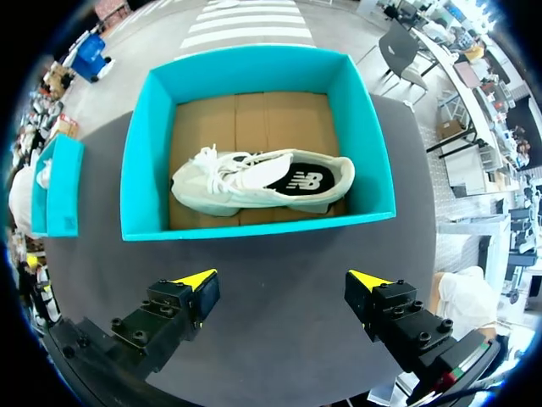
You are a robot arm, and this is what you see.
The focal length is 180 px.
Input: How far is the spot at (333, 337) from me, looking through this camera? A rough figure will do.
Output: 323 mm
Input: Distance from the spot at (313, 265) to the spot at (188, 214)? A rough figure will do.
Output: 259 mm
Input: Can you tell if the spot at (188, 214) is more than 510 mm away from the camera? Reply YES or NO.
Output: NO
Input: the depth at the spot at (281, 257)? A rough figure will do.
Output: 324 mm
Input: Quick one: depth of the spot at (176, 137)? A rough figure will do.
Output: 307 mm
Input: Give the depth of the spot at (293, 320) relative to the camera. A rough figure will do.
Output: 318 mm
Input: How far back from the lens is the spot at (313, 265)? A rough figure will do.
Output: 329 mm
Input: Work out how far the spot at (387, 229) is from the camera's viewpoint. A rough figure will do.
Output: 352 mm
